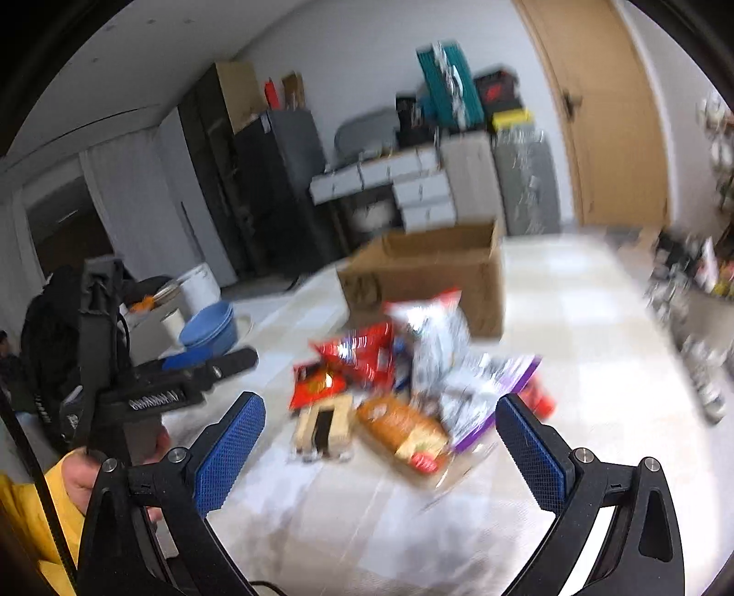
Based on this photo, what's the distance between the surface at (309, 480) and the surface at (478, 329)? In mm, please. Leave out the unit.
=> 262
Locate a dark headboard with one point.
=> can't see any dark headboard
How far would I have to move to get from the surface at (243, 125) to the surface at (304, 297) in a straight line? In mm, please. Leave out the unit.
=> 2607
